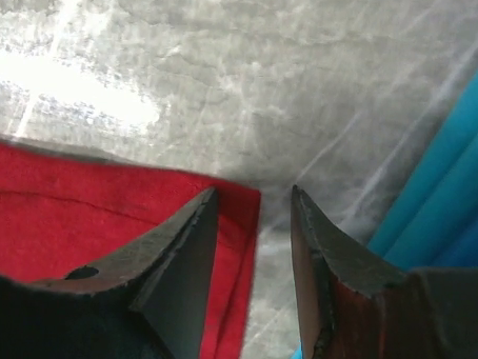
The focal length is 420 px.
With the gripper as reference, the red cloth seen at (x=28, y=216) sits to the left.
